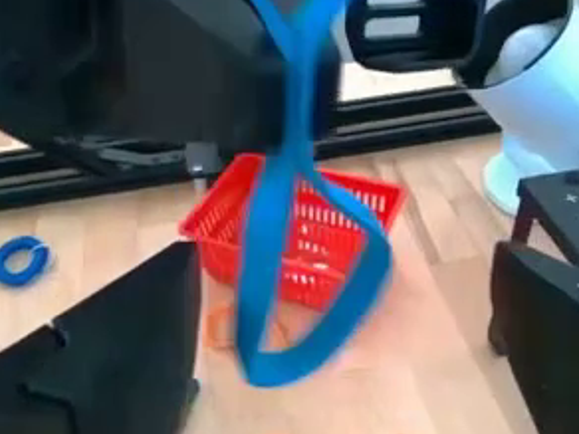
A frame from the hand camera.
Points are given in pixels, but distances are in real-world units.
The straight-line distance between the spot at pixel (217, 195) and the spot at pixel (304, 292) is 0.11 m.
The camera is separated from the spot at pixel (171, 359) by 0.09 m.
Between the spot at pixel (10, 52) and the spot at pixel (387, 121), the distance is 0.58 m.
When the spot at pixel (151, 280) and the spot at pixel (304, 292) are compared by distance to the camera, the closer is the spot at pixel (151, 280).
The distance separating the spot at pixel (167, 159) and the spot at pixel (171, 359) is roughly 0.56 m.
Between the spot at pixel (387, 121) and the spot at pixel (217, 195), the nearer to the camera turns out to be the spot at pixel (217, 195).
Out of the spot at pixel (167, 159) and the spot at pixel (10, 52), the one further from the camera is the spot at pixel (167, 159).
